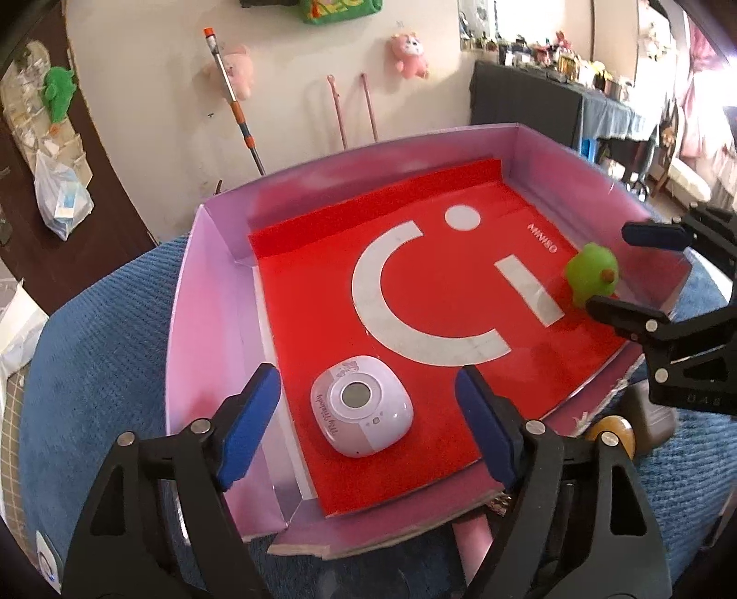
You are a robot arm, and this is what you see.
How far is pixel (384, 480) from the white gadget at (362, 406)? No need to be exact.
approximately 4 cm
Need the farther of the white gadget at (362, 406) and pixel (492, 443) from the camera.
the white gadget at (362, 406)
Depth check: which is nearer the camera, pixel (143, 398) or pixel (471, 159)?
pixel (143, 398)
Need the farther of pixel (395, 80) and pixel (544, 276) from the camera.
pixel (395, 80)
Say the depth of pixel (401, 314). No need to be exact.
approximately 18 cm
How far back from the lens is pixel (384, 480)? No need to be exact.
approximately 12 cm
